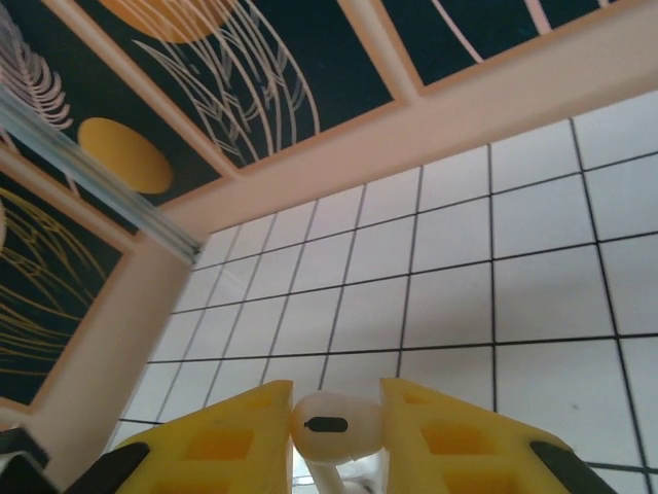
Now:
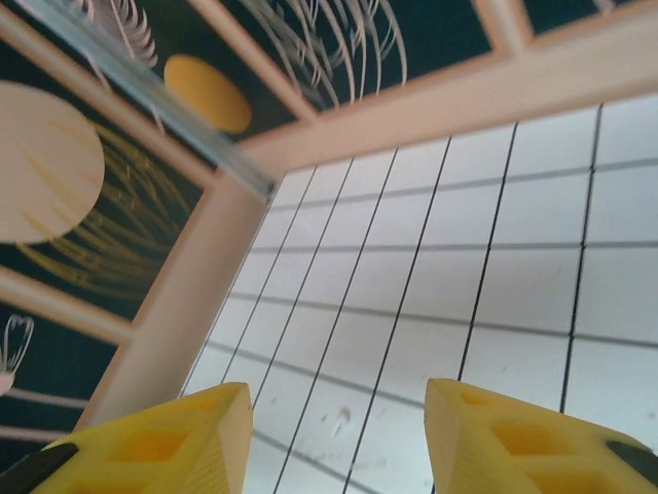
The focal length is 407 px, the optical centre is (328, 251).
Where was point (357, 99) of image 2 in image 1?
[275, 151]
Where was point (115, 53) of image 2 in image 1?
[25, 116]
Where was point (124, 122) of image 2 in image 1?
[32, 185]
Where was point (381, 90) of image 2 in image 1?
[297, 141]
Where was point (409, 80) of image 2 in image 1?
[322, 130]
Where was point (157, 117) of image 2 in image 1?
[71, 181]
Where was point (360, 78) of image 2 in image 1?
[276, 131]
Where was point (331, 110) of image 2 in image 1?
[251, 164]
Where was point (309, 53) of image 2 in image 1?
[226, 109]
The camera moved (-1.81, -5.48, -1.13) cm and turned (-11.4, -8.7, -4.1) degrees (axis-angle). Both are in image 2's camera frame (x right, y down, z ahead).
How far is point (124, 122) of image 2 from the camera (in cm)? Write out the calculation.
In image 1: (32, 185)
Lens distortion: small
With the camera's turn undone = (32, 185) rotated by (11.4, 8.7, 4.1) degrees = (112, 90)
Shift in y = 90 - 122 = -32 px
Pixels from centre = 90 - 251 = -161 px
Depth = (focal length * move down - pixels from centre * move ahead) / shift = (407 * (-5.48) - (-161) * (-1.13)) / (-32) = (-2230.36 - 181.93) / (-32) = -2412.29 / (-32) = 75.4 cm
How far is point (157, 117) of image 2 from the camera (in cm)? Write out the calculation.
In image 1: (71, 181)
Lens distortion: small
With the camera's turn undone = (71, 181) rotated by (11.4, 8.7, 4.1) degrees = (147, 87)
Shift in y = 87 - 117 = -30 px
Pixels from centre = 87 - 251 = -164 px
Depth = (focal length * move down - pixels from centre * move ahead) / shift = (407 * (-5.48) - (-164) * (-1.13)) / (-30) = (-2230.36 - 185.32) / (-30) = -2415.68 / (-30) = 80.5 cm
